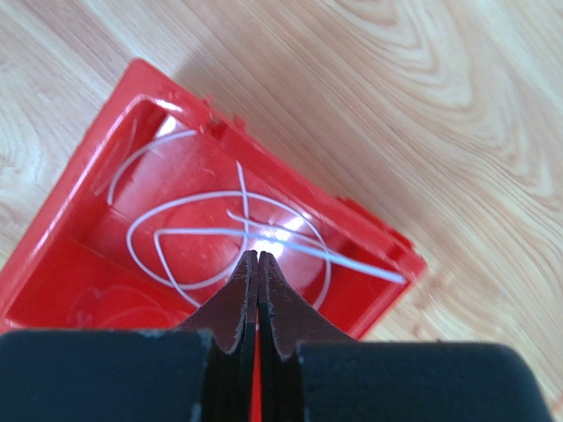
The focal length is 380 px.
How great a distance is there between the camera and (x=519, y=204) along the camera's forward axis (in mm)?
256

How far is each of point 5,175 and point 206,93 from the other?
11.8cm

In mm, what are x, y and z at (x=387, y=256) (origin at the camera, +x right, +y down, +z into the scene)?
(44, 19, 160)

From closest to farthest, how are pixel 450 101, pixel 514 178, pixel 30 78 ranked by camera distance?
pixel 30 78
pixel 450 101
pixel 514 178

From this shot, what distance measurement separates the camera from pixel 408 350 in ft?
0.107

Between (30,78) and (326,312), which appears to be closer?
(30,78)

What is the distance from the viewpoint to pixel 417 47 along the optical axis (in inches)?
8.49

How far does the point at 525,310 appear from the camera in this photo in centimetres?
28.4

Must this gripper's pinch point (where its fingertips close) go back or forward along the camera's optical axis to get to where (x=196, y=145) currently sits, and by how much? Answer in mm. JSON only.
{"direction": "forward", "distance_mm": 58}

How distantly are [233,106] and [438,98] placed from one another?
119 millimetres

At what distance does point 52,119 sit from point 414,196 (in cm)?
21.3

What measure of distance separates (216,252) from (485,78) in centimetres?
18.8

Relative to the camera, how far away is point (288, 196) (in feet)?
0.489

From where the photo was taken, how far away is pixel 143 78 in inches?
4.89

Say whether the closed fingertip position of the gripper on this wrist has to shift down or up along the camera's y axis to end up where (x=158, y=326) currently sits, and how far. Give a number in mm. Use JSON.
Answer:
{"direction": "down", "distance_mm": 46}

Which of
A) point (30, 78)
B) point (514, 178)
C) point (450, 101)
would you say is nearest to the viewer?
point (30, 78)

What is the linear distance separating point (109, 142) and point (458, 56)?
0.195 meters

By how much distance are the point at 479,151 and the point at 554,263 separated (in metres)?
0.108

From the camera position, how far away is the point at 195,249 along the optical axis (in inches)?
8.85

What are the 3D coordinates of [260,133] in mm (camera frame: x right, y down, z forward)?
(-12, -44, 214)

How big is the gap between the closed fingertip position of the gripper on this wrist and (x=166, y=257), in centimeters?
9.5

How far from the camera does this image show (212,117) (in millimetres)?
131

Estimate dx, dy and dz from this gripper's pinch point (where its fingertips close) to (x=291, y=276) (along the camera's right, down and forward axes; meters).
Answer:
(0.015, 0.021, 0.092)

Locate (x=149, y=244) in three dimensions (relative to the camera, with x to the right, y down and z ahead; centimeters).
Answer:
(-7.8, 2.0, 21.9)

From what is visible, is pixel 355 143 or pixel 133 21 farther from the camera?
pixel 355 143

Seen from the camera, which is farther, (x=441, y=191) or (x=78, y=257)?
(x=441, y=191)

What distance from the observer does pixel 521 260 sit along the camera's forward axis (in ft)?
0.886
